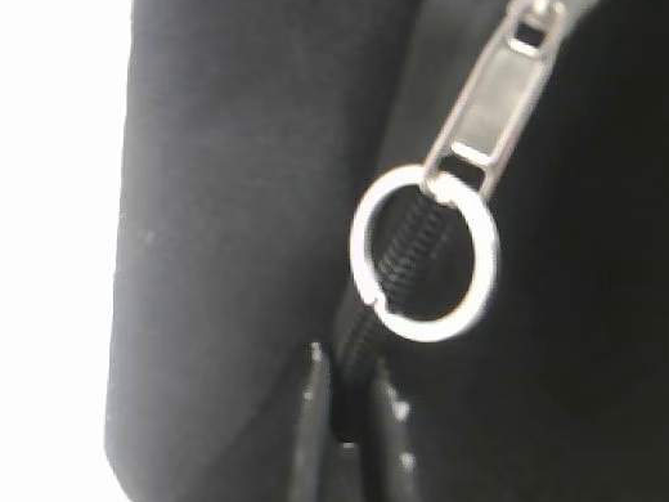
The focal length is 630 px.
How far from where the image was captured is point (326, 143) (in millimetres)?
130

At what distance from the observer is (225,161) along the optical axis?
0.134 m

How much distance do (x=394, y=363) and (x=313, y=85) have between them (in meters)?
0.059

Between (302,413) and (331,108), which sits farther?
(331,108)

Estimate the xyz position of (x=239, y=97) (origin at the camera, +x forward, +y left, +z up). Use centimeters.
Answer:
(13.1, 2.0, 3.2)

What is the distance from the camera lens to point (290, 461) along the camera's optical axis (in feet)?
0.261

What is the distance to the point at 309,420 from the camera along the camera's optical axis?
0.090 meters

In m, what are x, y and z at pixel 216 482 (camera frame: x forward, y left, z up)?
(0.075, 0.014, -0.027)

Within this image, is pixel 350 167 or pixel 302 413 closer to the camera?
pixel 302 413

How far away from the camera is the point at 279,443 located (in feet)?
0.274

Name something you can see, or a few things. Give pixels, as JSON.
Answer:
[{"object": "black zipper", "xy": [402, 268]}]

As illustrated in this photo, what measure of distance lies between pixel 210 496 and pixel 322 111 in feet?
0.266

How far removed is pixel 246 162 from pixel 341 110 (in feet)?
0.076

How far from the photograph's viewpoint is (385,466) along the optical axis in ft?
0.269

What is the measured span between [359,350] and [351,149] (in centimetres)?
4.2

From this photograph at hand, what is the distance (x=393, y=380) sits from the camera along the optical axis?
0.101 metres

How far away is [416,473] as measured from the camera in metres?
0.077
